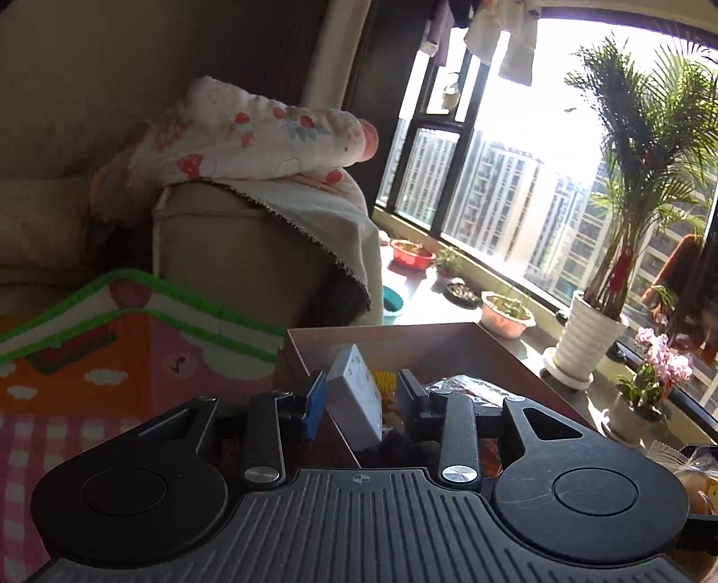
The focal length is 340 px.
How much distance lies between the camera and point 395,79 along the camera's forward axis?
82.7 centimetres

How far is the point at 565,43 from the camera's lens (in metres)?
1.419

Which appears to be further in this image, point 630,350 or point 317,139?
point 630,350

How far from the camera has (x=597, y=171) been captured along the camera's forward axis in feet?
5.399

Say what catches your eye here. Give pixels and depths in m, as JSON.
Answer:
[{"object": "white carton", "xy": [359, 399], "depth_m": 0.164}, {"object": "floral blanket", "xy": [251, 135], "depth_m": 0.352}, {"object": "colourful play mat", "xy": [112, 359], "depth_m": 0.227}]

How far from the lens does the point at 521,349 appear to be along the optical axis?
1.687 metres

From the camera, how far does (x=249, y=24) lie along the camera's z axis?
768 mm

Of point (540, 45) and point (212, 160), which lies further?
point (540, 45)

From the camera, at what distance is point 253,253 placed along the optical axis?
0.318 m

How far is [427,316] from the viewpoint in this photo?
70.70 inches

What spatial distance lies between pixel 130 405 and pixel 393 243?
2.427m

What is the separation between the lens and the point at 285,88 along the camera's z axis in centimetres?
66.2

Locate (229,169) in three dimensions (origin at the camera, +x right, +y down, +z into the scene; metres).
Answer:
(-0.144, -0.141, 0.335)

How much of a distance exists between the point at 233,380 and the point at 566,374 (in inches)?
64.70

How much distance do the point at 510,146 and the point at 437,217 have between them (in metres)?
0.887

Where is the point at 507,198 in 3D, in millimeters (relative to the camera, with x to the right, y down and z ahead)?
(1098, -729, 2264)

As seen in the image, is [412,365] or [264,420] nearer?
[264,420]

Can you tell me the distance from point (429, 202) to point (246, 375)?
9.331 feet
